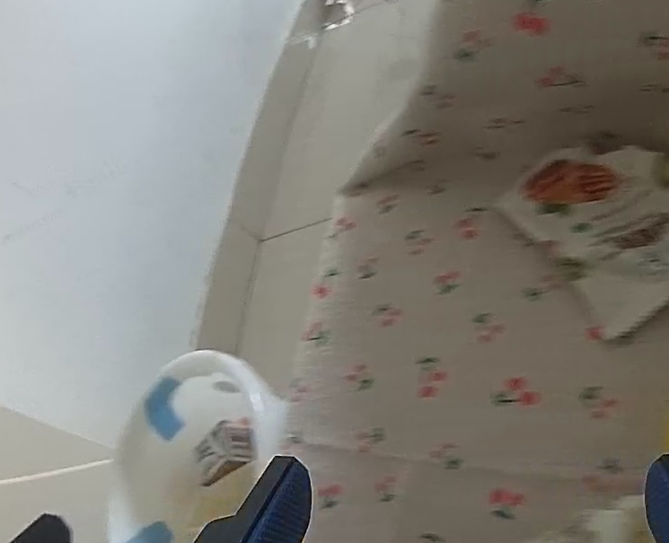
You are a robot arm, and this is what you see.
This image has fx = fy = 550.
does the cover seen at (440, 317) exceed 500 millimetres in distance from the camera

No

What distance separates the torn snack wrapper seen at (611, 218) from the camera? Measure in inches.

8.7 inches

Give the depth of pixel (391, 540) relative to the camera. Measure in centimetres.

21.9 centimetres

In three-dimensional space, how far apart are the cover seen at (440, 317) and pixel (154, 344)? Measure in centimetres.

55.5 centimetres

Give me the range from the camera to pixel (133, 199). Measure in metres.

0.733 metres

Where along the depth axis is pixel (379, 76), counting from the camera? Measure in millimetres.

980 millimetres

